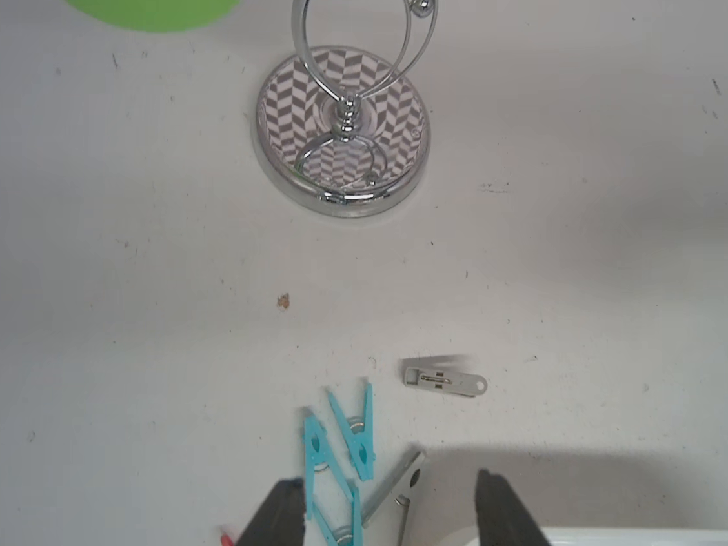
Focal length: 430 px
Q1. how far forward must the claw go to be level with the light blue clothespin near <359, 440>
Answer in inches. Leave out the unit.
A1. 5.4

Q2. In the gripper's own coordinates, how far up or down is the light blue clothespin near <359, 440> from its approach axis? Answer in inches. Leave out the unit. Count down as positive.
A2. 6.2

